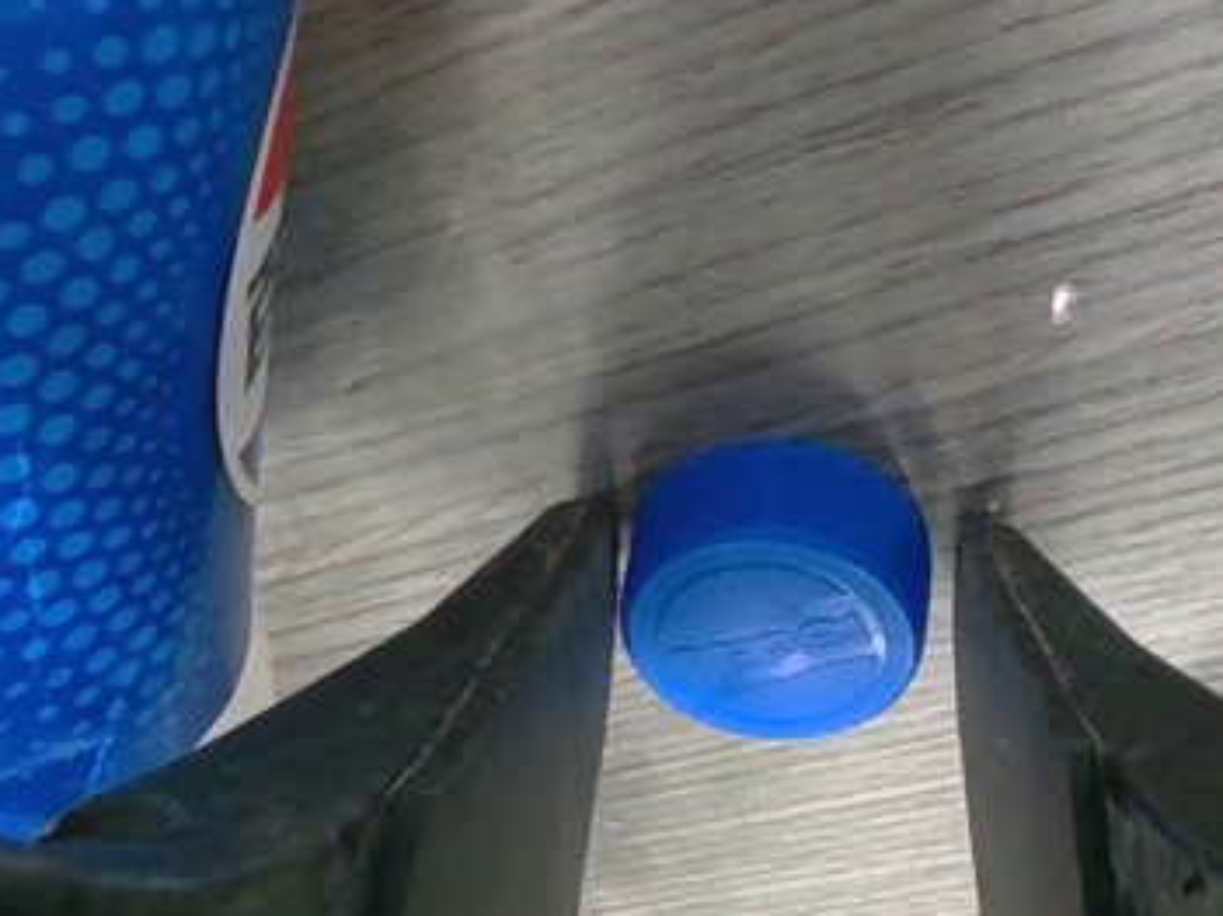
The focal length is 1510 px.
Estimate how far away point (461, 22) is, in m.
0.122
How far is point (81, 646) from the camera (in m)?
0.102
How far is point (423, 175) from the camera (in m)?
0.131
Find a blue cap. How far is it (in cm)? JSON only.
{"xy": [778, 593], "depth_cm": 14.0}
